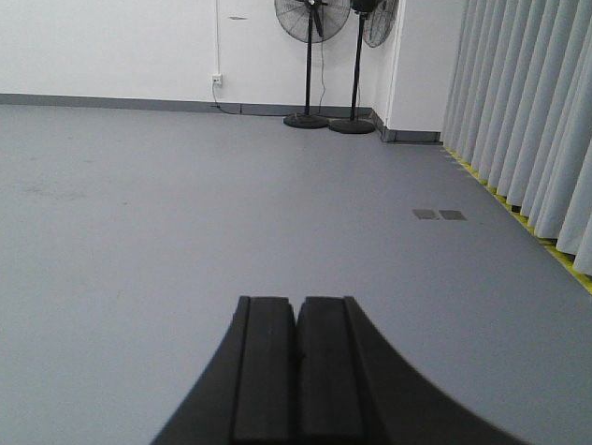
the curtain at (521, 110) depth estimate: 2.35 metres.
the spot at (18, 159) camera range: 2.89 metres.
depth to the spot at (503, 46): 2.52 metres.
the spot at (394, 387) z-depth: 0.10 metres.
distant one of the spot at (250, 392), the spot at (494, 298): The spot at (494, 298).
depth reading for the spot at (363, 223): 2.26 metres.
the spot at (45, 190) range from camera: 2.48 metres.
